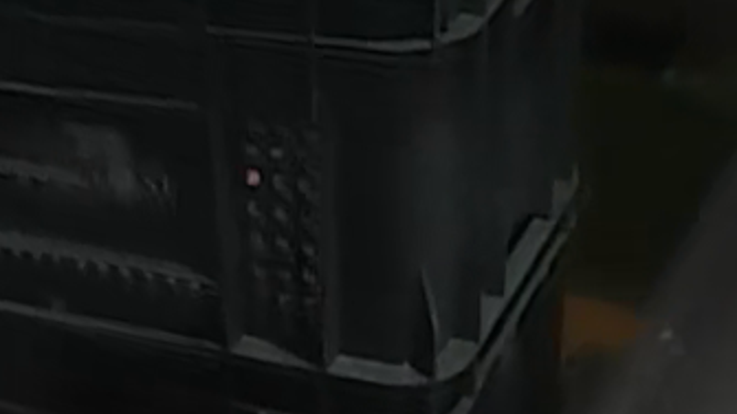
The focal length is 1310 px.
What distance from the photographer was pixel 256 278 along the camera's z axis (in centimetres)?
77.6

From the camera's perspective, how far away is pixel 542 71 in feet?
2.95

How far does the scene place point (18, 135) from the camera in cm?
80.8

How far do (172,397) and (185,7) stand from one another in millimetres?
271

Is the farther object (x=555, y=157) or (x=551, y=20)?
(x=555, y=157)

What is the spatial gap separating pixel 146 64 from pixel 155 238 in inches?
5.09

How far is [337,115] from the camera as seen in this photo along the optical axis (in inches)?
28.60

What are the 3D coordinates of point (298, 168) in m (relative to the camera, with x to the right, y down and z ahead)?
(-0.039, -0.021, 0.722)

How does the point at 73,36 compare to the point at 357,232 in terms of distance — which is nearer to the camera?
the point at 73,36

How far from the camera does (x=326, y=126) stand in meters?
0.72

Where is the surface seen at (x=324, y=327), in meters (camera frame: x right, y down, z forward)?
(-0.027, 0.071, 0.782)

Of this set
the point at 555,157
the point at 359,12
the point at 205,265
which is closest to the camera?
the point at 359,12

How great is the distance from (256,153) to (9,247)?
0.21 m

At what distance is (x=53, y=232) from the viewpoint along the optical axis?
0.82 m

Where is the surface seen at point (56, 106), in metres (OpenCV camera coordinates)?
(-0.190, -0.061, 0.785)

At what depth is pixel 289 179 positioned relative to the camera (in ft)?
2.39

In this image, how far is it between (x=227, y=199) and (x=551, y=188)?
32.3cm

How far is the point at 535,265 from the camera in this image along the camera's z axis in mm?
932

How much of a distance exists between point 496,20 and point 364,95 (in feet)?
0.28

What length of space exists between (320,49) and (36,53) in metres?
0.17

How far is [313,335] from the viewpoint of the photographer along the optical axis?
78.5cm

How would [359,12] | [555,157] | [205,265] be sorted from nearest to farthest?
[359,12] → [205,265] → [555,157]
